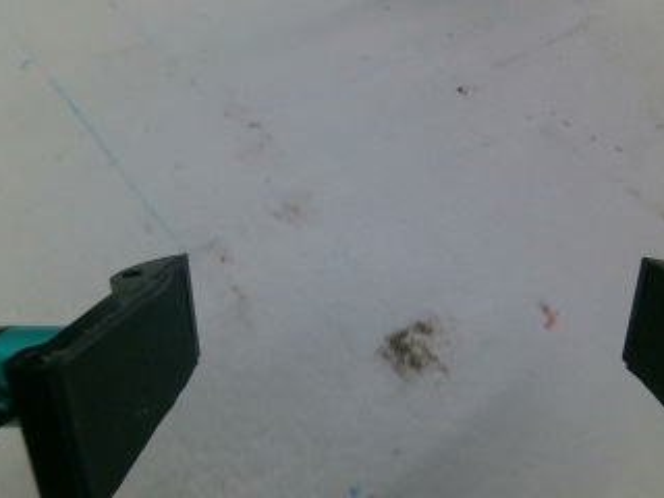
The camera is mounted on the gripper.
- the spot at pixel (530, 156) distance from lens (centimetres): 21.4
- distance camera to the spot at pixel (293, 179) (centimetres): 19.4
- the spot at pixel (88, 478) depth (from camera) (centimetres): 6.0
